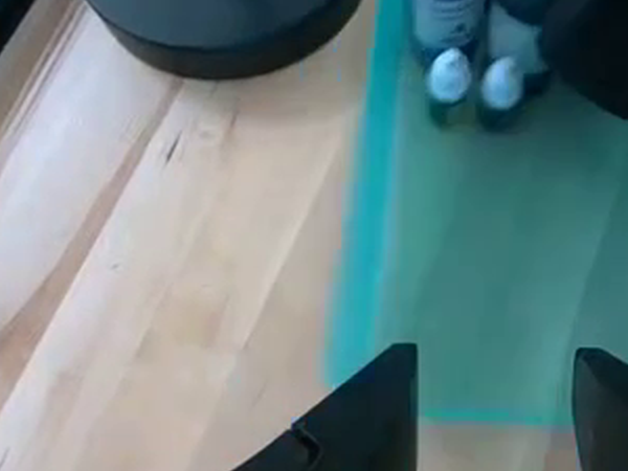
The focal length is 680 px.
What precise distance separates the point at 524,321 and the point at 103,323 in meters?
0.194

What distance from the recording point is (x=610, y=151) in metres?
0.317

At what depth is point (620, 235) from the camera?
0.994 ft

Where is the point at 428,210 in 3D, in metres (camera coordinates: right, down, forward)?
(0.056, -0.012, 0.324)

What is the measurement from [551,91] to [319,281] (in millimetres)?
152

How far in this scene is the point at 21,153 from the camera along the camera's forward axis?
37.1 cm

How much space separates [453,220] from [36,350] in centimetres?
20.0

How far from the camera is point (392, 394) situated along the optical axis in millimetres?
85

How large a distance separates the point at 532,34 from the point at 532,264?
104 mm

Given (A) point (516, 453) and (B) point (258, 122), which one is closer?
(A) point (516, 453)

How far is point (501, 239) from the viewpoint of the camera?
31.3cm

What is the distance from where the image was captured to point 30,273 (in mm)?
349

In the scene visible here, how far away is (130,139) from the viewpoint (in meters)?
0.364

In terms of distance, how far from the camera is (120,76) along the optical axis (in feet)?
1.236

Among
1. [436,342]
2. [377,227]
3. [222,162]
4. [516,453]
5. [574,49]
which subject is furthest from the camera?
[222,162]

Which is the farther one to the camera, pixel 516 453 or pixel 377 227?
pixel 377 227

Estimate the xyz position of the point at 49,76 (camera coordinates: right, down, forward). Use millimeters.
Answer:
(-132, -81, 383)

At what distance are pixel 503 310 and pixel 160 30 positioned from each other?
0.212m

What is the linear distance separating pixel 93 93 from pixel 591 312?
0.272 metres

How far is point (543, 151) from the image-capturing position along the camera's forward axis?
324 mm

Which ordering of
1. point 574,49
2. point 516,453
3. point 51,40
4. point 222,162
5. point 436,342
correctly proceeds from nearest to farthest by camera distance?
point 574,49 < point 516,453 < point 436,342 < point 222,162 < point 51,40

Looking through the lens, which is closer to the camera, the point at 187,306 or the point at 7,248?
the point at 187,306

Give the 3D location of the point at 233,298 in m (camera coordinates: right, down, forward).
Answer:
(-0.035, 0.029, 0.328)
